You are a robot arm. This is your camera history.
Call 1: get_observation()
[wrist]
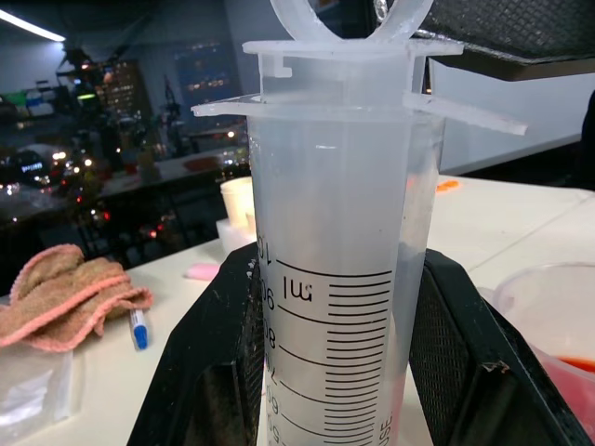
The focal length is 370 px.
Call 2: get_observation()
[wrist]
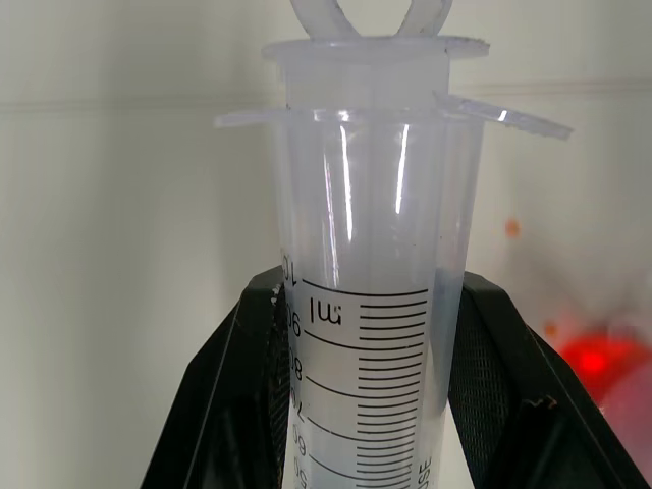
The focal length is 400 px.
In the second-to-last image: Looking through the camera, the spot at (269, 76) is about seven centimetres away.
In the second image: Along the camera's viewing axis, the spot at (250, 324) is seven centimetres out.
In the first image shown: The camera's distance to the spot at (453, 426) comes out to six centimetres.
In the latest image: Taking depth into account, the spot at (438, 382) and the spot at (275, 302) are four centimetres apart.
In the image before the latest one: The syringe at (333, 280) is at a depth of seven centimetres.
